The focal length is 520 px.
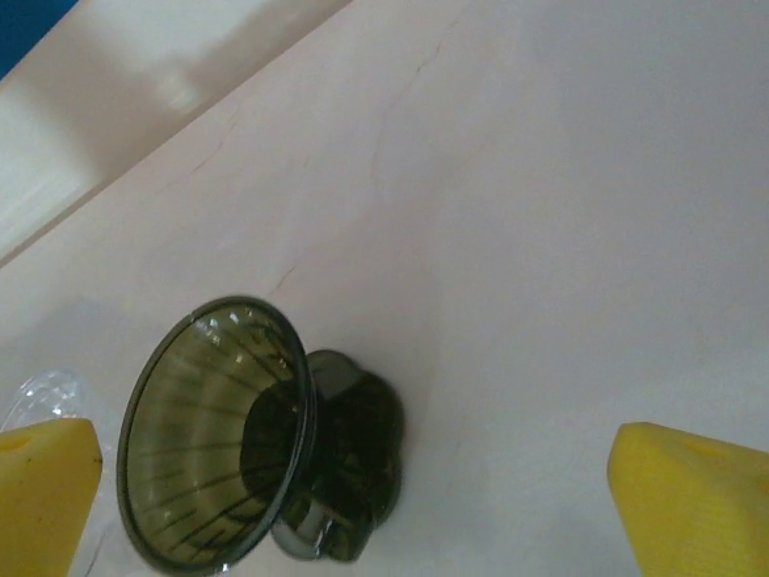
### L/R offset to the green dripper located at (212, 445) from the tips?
left by 65 mm

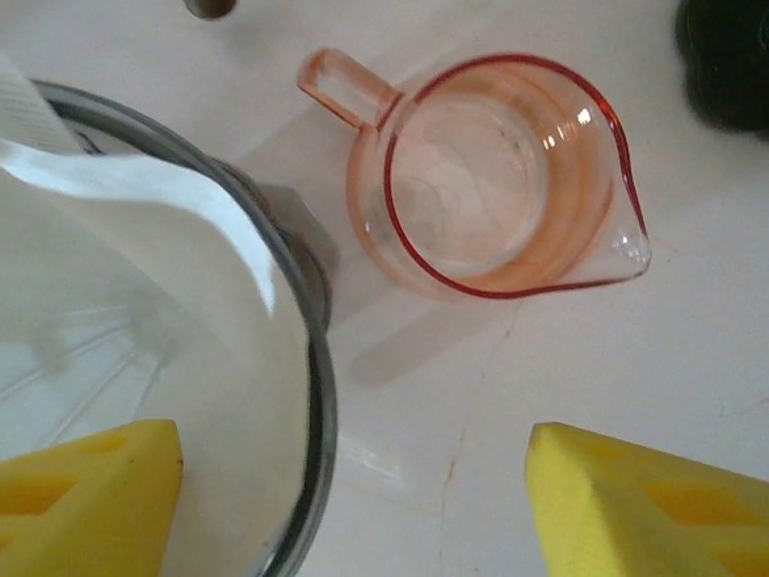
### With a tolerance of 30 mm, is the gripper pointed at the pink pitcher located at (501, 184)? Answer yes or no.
no

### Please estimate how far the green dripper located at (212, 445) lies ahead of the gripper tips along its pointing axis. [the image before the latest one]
106 mm

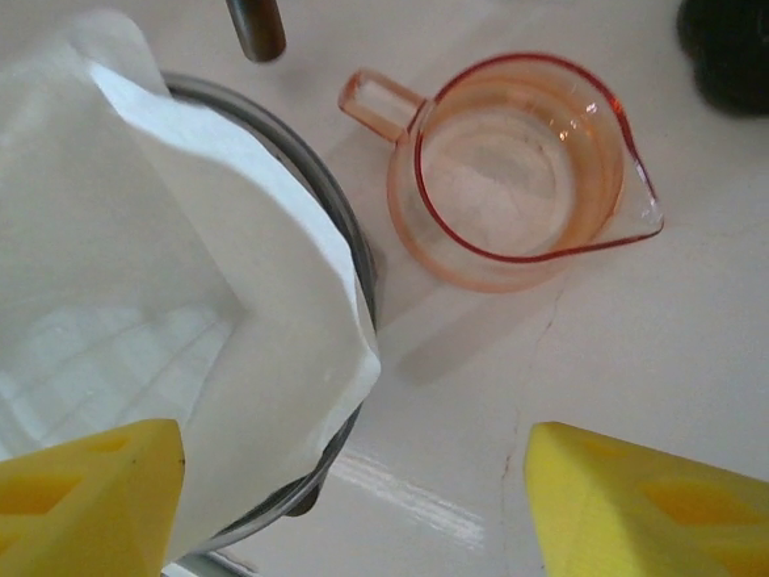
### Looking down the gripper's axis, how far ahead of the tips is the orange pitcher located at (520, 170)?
188 mm

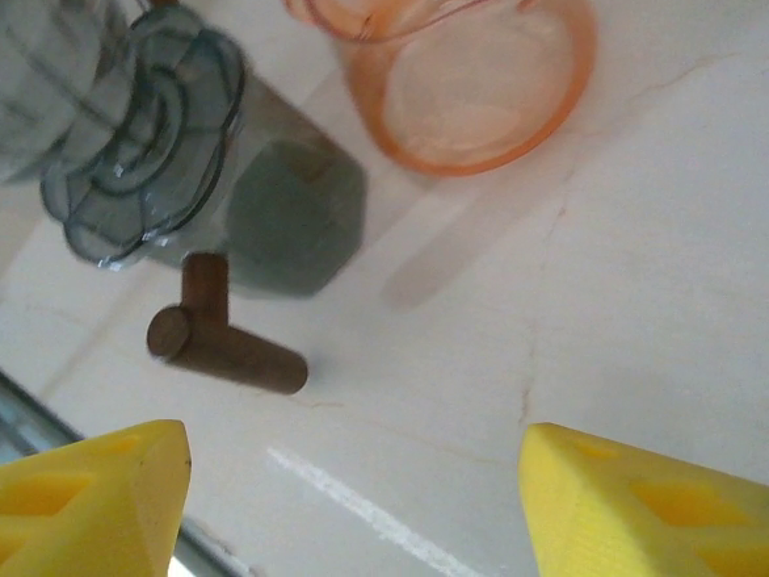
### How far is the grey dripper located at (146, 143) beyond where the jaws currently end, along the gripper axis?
99 mm

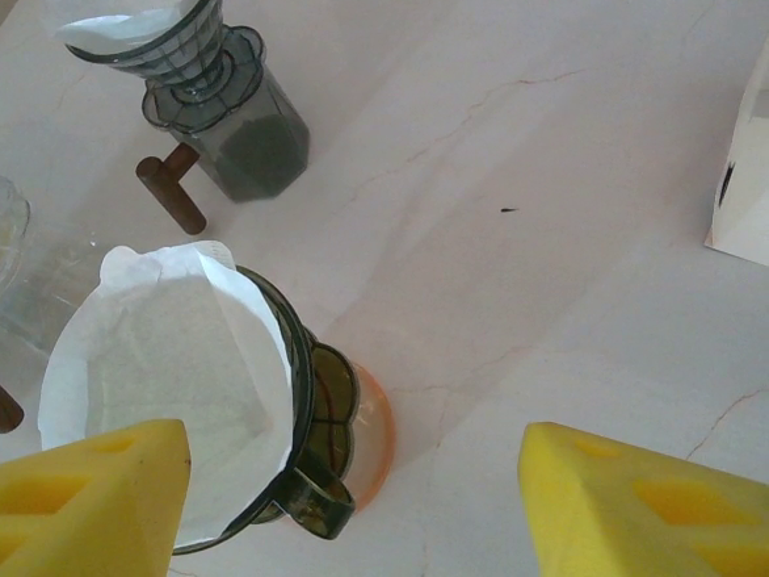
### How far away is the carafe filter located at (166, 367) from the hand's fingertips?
146 mm

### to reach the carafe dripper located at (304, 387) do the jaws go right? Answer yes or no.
no

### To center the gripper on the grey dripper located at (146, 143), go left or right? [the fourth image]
left

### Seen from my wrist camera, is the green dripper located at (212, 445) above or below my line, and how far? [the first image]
down by 112 mm

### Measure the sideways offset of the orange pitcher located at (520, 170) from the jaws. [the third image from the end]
right by 86 mm

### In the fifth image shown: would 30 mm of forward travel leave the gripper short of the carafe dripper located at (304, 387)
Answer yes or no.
yes

